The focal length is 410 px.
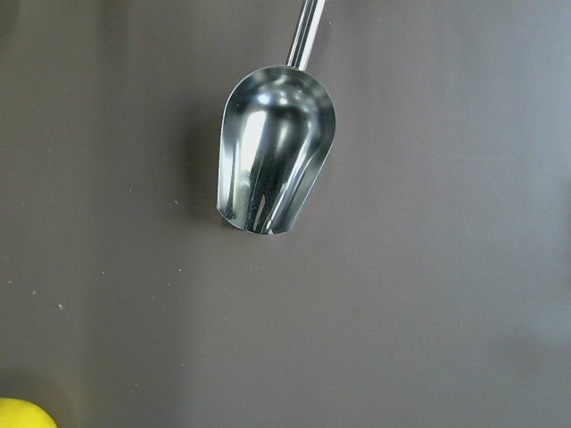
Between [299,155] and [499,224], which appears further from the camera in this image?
[499,224]

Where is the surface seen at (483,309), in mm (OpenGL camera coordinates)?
(185, -92, -388)

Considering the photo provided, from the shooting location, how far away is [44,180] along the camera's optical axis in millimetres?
380

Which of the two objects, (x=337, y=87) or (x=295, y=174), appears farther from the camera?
(x=337, y=87)

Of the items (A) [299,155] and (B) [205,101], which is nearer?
(A) [299,155]

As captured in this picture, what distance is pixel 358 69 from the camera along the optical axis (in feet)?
1.29

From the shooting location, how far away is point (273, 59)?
39.2 centimetres

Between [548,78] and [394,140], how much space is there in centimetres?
16.4

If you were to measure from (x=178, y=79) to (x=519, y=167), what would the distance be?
335 mm

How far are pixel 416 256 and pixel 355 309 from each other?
76mm

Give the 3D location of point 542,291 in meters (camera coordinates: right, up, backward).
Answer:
(0.243, -0.075, -0.391)

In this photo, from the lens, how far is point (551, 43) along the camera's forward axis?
401 millimetres

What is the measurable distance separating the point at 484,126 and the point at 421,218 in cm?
10.8

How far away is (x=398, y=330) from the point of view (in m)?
0.39

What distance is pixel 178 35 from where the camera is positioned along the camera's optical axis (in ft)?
1.28

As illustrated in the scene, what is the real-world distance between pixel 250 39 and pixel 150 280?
0.24 m

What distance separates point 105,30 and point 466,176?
368 millimetres

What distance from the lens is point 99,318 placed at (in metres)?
0.38

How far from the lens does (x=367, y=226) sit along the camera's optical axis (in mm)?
388

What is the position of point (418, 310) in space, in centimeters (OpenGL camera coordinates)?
(12.4, -9.2, -38.6)

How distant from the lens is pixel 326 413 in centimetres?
38.0
